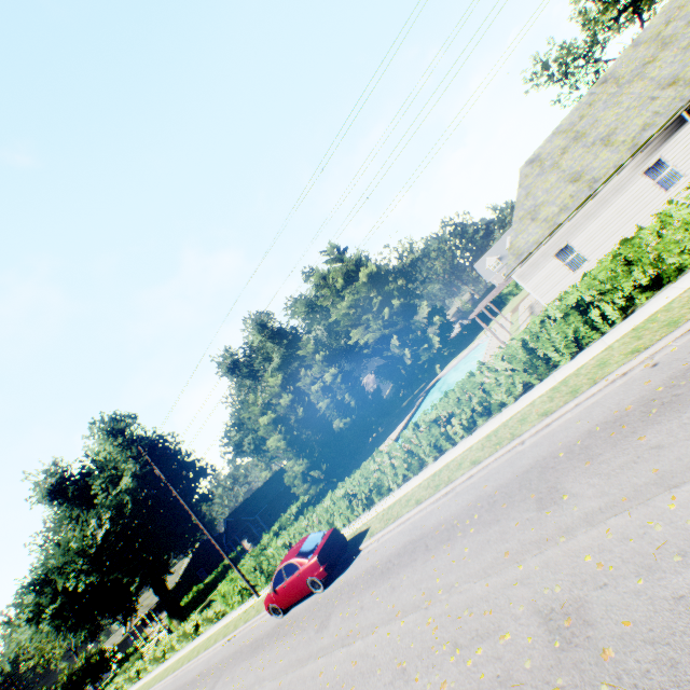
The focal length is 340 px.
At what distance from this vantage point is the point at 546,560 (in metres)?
5.57

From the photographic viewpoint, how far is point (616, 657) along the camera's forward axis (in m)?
3.72

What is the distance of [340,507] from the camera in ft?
60.5

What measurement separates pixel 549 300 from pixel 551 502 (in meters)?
16.0

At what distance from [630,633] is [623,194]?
20213 millimetres

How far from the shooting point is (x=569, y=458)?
7.31 meters

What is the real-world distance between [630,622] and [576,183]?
21.0 metres

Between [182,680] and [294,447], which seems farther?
[294,447]

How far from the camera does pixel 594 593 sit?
448 centimetres

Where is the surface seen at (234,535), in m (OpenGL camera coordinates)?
(-13.59, -23.41, -42.44)

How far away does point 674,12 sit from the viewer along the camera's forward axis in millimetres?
17953

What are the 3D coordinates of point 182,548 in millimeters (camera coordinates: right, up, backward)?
(-16917, -21188, -35969)

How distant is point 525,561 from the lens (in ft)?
19.4

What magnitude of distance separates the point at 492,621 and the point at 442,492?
5.86 m

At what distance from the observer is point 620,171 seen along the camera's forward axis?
16766 mm

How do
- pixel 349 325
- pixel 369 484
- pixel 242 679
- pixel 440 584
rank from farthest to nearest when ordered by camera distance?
pixel 349 325 → pixel 369 484 → pixel 242 679 → pixel 440 584

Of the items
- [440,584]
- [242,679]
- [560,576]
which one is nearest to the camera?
[560,576]

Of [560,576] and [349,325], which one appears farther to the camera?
[349,325]

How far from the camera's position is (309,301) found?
73.6 meters

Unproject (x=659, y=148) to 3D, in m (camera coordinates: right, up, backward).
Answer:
(14.83, 9.29, -16.28)

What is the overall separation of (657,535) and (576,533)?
126cm

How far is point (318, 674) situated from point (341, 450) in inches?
1125

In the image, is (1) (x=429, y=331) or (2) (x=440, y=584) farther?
(1) (x=429, y=331)
